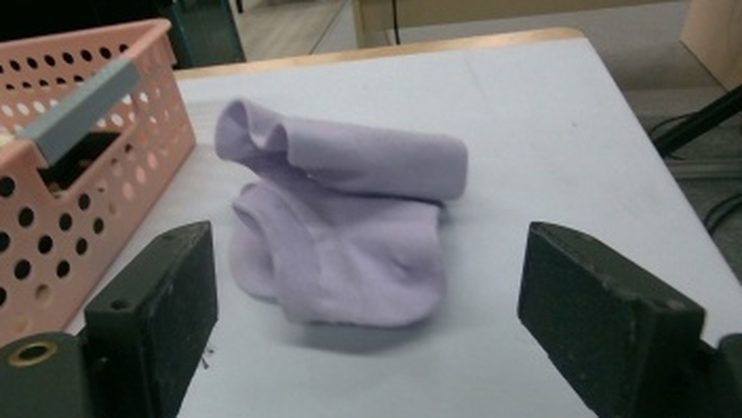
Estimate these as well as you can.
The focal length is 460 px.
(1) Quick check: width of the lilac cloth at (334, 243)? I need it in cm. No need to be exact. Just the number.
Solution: 10
